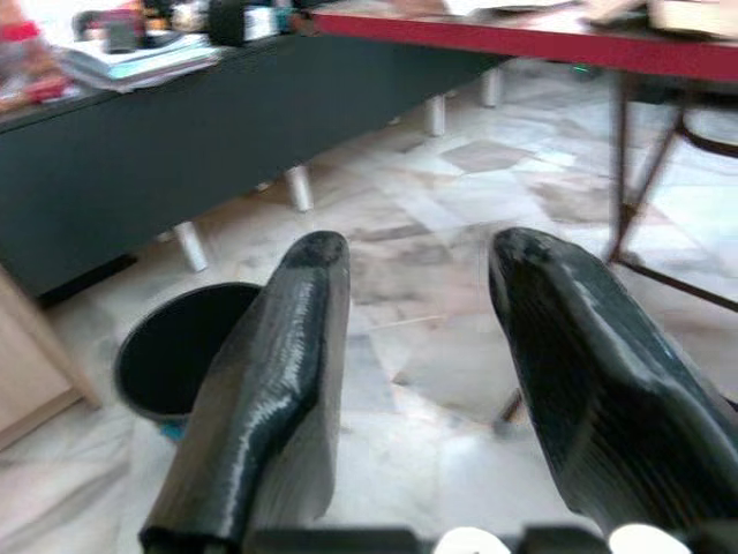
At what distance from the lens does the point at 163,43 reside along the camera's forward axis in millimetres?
984

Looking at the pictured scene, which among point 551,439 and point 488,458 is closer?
point 551,439

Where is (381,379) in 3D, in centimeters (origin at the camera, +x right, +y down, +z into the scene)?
(2.9, 23.2, 100.3)

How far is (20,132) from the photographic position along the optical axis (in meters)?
0.87

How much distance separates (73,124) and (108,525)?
748 mm

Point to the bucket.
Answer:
(186, 359)

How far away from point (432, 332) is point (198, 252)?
27.72 inches

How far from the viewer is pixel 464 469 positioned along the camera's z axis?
84.4cm

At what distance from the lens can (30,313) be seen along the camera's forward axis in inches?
33.68

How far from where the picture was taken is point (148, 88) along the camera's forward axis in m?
0.97

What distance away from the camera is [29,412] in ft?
3.01

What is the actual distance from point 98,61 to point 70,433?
75.5 cm

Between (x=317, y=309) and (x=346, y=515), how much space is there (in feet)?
2.77

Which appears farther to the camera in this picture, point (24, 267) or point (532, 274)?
point (24, 267)

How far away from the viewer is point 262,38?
113.8 centimetres

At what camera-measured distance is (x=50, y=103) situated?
2.981 ft

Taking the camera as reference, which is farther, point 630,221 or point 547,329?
point 630,221

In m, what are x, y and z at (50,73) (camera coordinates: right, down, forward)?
(-0.683, -0.423, 1.010)
